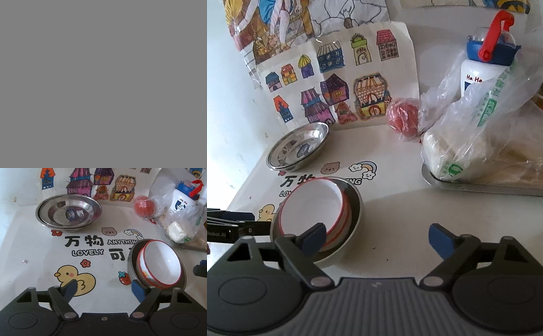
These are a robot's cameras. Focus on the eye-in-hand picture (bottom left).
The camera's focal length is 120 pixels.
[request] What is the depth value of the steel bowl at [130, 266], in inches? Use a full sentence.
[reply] The steel bowl at [130, 266] appears at a camera distance of 7 inches.
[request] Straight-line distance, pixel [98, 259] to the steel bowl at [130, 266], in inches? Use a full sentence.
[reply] Pixel [98, 259] and the steel bowl at [130, 266] are 3 inches apart.
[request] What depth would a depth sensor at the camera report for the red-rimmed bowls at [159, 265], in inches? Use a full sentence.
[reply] In this image, the depth of the red-rimmed bowls at [159, 265] is roughly 8 inches.
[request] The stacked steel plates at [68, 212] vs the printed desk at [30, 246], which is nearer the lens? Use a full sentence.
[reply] Between the stacked steel plates at [68, 212] and the printed desk at [30, 246], the one that comes first in depth is the printed desk.
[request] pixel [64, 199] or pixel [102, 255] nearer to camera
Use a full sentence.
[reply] The nearer to the camera, of pixel [64, 199] and pixel [102, 255], is pixel [102, 255].
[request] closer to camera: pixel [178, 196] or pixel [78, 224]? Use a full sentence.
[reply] In the depth comparison of pixel [178, 196] and pixel [78, 224], the closer one is pixel [78, 224].
